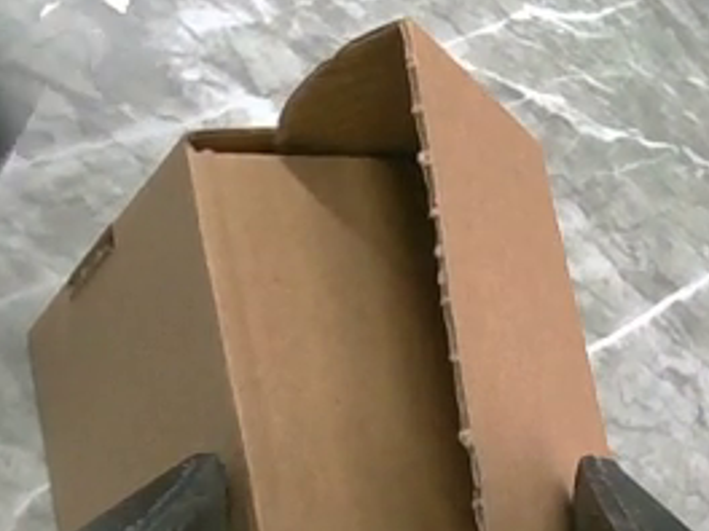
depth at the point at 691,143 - 37.5 cm.
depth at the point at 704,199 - 36.8 cm.
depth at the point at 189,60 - 28.6 cm.
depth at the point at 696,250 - 35.6 cm.
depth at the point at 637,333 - 33.0 cm.
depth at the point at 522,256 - 16.4 cm.
